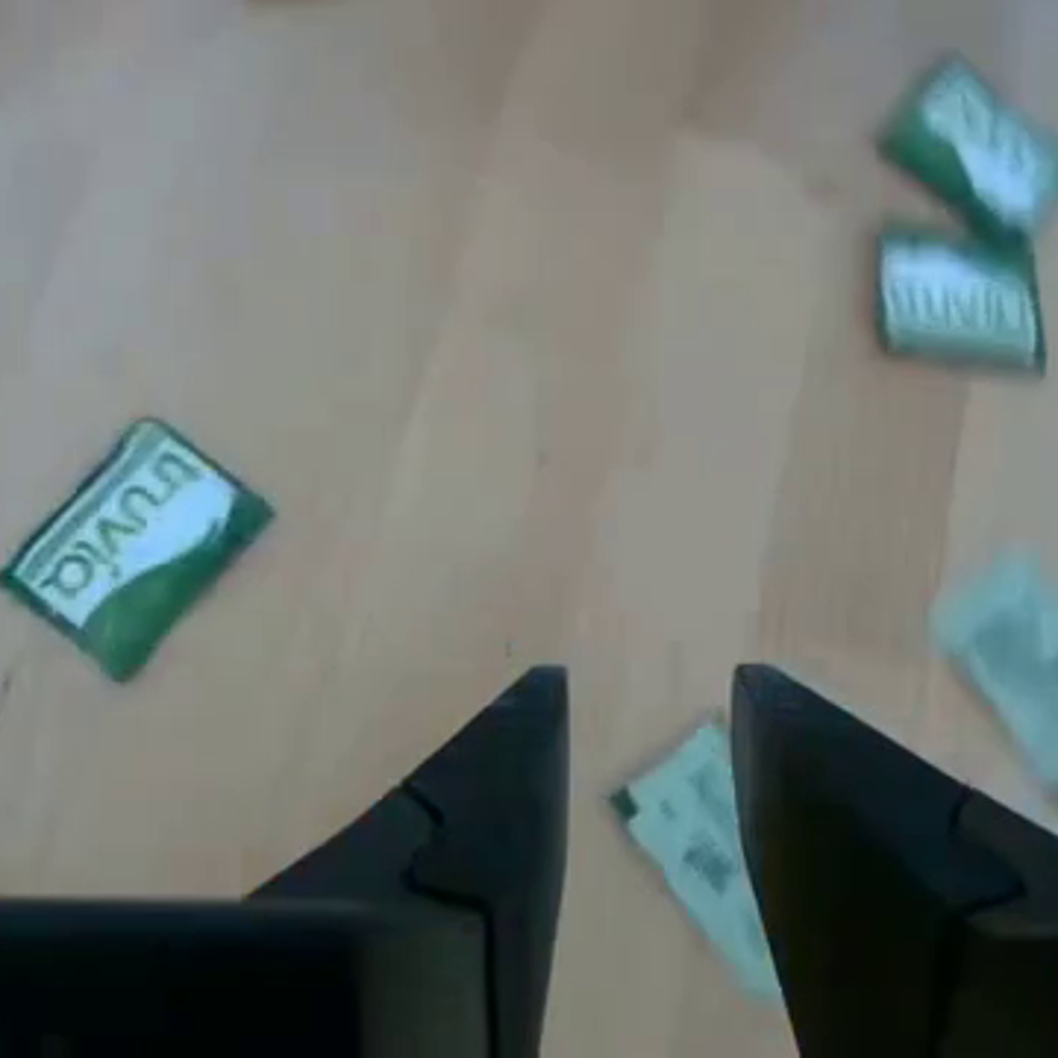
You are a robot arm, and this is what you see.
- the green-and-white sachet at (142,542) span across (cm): 4.9
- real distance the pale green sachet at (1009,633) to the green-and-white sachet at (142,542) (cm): 21.6
